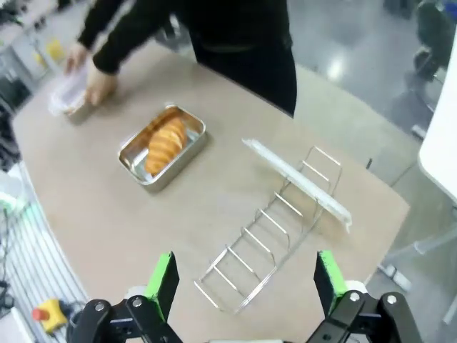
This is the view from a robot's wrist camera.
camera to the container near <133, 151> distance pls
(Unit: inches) 22.3 inches
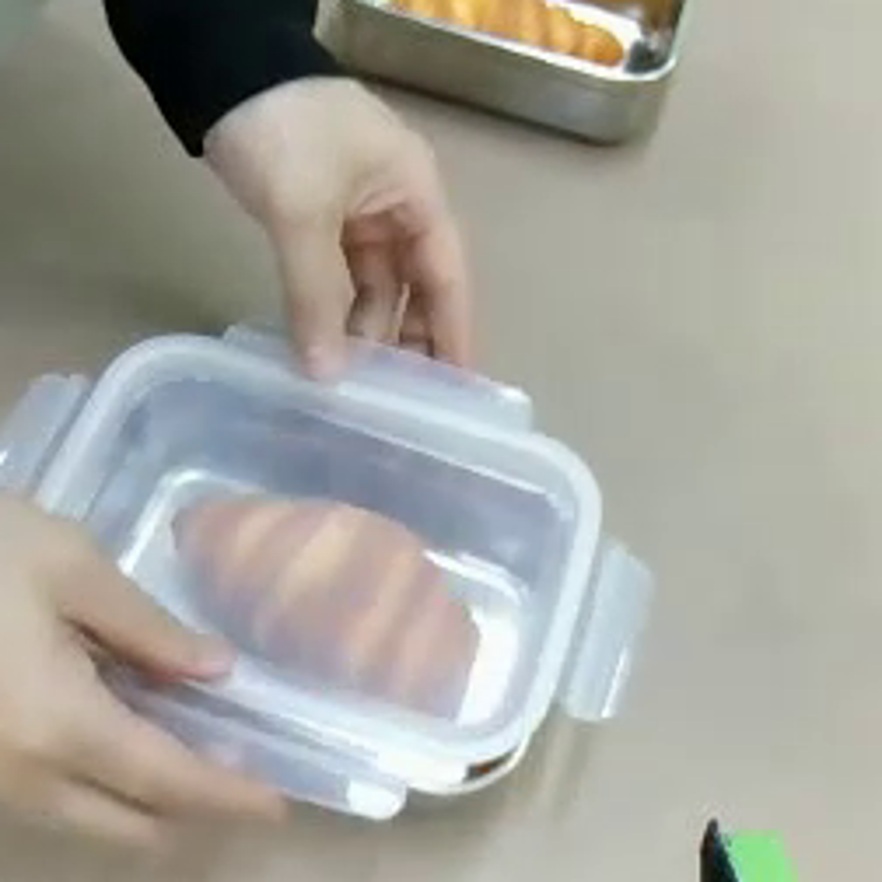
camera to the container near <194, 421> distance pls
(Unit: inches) 19.1 inches
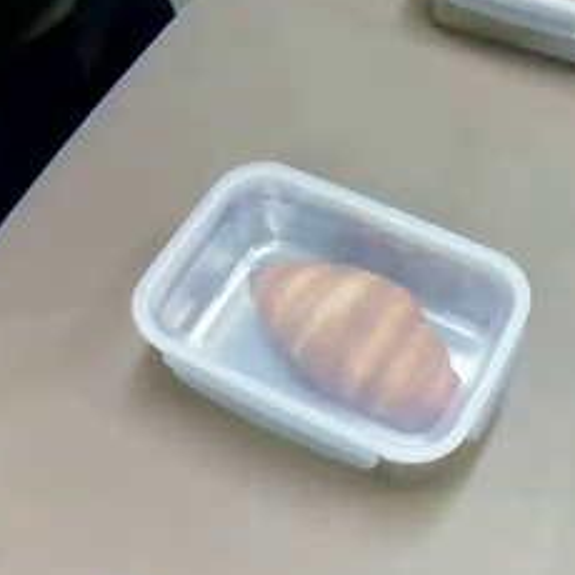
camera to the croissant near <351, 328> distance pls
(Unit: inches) 18.6 inches
